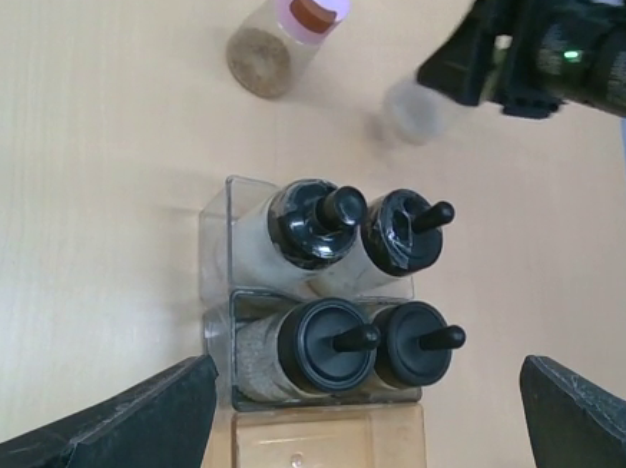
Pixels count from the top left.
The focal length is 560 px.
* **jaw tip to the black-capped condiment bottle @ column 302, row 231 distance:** 0.214 m
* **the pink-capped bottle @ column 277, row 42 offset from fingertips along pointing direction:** 0.347 m
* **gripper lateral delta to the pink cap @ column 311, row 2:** Left by 0.049 m
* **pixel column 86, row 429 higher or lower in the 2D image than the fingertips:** Lower
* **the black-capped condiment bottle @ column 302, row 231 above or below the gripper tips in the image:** Above
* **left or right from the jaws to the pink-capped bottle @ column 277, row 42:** Left
